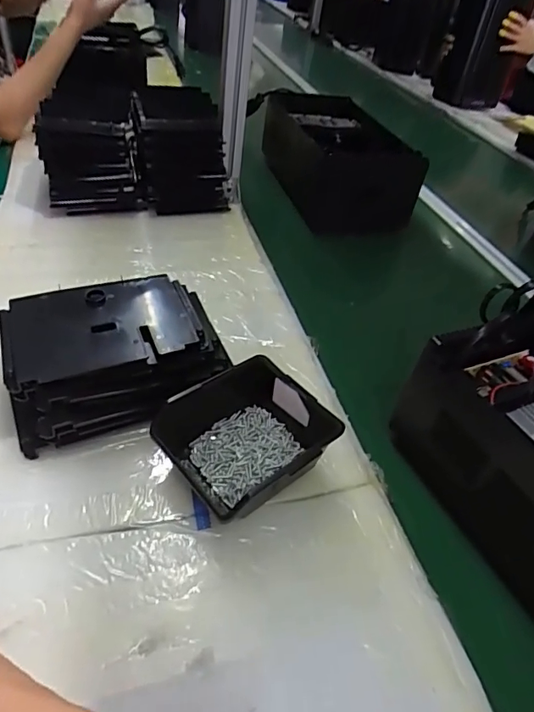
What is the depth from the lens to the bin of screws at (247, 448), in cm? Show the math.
Opposite edges: (191, 487), (308, 392)
Physical span across the line of sight ≈ 13.9 cm
Span in pixels = sqrt((308 - 191)^2 + (487 - 392)^2) = 151 px
Focal length ≈ 480 px
Distance = focal length * physical span / span in pixels = 480 * 13.9 / 151 = 44.2 cm
